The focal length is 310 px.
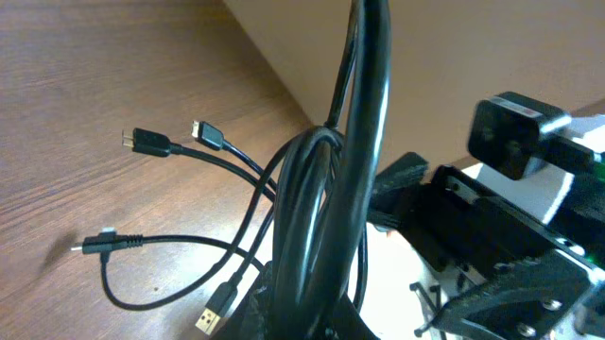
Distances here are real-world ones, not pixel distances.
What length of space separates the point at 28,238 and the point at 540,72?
946 mm

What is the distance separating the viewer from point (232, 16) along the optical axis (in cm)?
90.5

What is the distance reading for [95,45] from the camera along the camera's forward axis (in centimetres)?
55.2

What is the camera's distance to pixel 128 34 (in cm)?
61.3

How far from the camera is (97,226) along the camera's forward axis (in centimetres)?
43.0

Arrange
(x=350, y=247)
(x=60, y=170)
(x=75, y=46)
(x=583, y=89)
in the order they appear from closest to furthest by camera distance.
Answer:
1. (x=350, y=247)
2. (x=60, y=170)
3. (x=75, y=46)
4. (x=583, y=89)

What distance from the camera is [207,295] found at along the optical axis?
49.5 centimetres

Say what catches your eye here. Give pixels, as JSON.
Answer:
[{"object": "gold USB plug", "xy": [216, 316]}]

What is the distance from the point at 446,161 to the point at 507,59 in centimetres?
27.6

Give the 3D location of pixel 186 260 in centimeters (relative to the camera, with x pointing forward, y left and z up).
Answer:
(49.7, 18.9, -14.6)

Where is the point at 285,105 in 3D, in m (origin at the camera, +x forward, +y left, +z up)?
(0.892, 0.053, 0.190)

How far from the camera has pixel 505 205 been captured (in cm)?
18.7

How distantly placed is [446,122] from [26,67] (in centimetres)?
85.1

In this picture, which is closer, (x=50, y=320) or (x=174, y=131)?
(x=50, y=320)

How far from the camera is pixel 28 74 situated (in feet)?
1.491

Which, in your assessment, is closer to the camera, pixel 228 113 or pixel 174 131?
pixel 174 131

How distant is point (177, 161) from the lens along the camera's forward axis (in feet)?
1.852

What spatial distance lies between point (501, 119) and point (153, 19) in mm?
742
